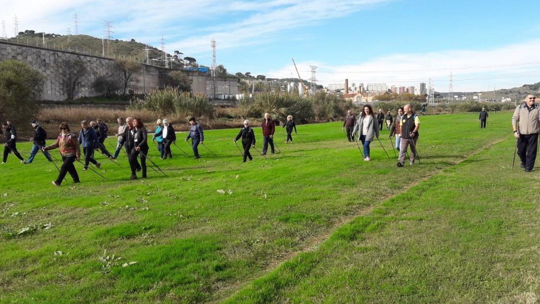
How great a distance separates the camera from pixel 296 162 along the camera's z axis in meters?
16.7

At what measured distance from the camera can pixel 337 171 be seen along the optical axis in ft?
44.8

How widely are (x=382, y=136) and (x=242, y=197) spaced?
20.9 meters

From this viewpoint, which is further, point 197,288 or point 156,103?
point 156,103

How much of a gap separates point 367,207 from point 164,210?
4.45 meters

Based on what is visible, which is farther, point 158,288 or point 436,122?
point 436,122

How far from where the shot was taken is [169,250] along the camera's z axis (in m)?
6.28

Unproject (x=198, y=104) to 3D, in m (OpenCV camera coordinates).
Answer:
(-9.75, -6.43, 56.16)

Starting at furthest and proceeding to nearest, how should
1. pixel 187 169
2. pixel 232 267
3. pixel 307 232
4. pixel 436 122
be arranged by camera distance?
pixel 436 122 > pixel 187 169 > pixel 307 232 > pixel 232 267

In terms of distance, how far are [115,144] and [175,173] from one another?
15495 mm

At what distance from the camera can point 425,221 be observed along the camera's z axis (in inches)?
293

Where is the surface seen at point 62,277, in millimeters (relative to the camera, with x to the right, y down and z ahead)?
(-2787, 1681, 5540)

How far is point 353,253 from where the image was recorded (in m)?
5.96

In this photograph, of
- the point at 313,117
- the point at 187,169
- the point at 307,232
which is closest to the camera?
the point at 307,232

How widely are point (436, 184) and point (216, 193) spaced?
588cm

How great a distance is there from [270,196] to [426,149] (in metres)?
12.2

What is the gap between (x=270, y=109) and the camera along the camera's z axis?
61.2m

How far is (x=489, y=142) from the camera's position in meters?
23.5

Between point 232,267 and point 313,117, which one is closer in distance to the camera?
point 232,267

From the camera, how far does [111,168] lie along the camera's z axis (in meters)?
17.5

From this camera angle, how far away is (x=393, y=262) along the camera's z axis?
552 cm

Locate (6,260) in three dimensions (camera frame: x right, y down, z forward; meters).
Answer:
(-4.04, 1.66, 6.30)

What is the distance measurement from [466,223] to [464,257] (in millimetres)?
1774
